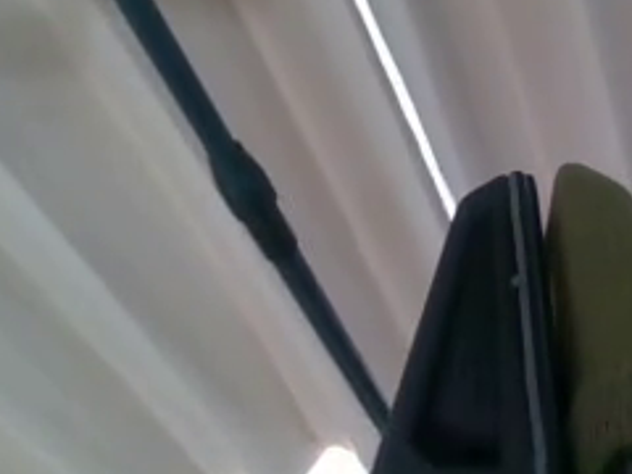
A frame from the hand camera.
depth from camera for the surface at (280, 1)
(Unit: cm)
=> ~80 centimeters
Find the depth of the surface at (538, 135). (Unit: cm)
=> ~91 centimeters
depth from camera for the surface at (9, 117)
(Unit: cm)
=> ~88 centimeters
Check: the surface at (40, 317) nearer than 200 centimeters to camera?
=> yes
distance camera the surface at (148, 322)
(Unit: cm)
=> ~108 centimeters
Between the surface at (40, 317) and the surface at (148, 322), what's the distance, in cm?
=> ~12 centimeters
